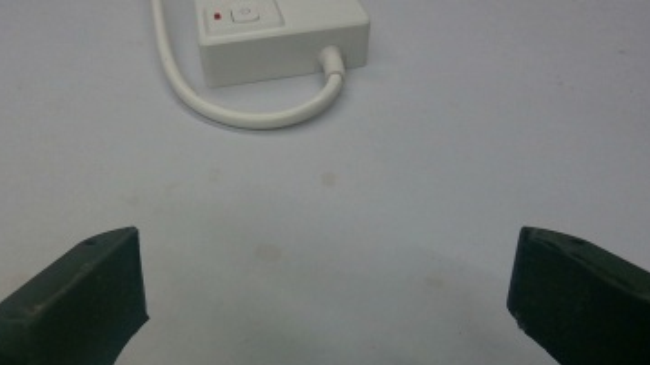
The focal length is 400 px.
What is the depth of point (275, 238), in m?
0.147
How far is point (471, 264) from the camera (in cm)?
13.9
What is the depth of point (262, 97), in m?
0.198
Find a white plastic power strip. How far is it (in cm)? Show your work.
Pixel: (265, 39)
Opposite edges: (164, 64), (364, 64)
Size in pixels = 364 - 164 = 200 px
True size ≈ 10.4 cm
Depth = focal length × true size / size in pixels = 400 × 10.4 / 200 = 20.8 cm
